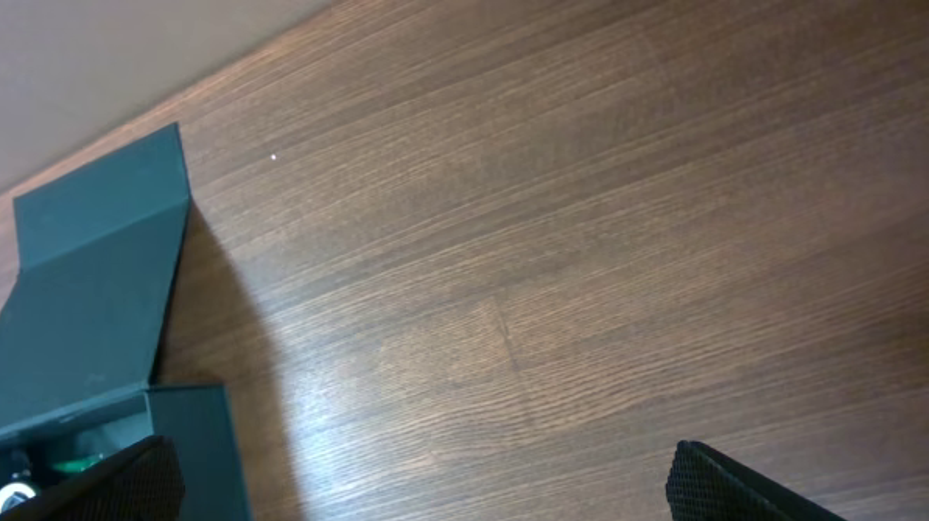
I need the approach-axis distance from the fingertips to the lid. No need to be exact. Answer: 10 in
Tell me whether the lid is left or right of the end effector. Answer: Left
